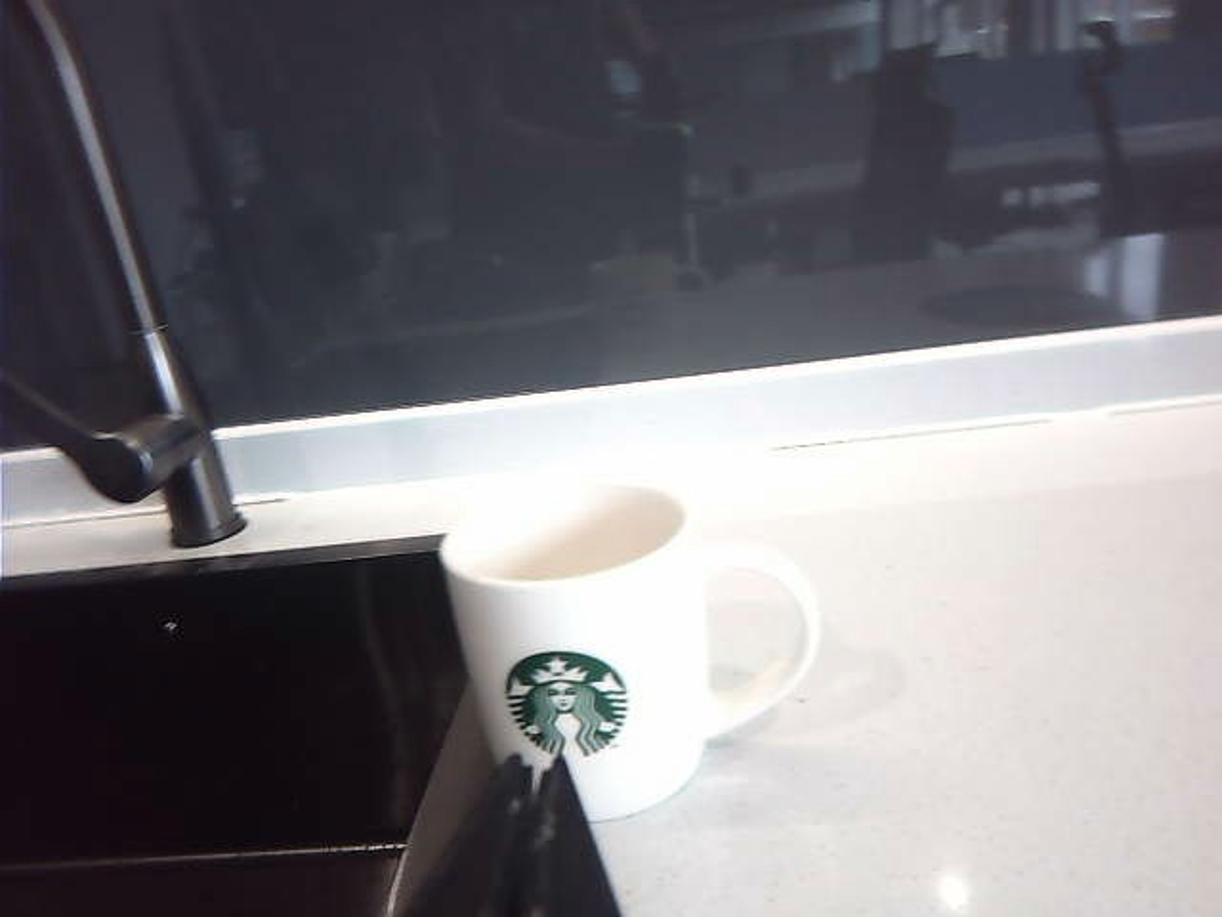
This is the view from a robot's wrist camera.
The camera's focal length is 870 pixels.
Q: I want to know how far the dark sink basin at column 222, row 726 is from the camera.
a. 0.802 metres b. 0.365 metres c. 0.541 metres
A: c
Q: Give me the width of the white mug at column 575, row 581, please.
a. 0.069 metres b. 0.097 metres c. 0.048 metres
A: b
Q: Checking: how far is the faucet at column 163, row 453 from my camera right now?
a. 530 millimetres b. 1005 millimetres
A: a
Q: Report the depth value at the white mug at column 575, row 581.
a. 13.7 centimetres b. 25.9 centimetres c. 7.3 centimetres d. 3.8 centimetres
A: b
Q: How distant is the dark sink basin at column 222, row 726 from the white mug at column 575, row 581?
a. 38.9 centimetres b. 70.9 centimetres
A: a
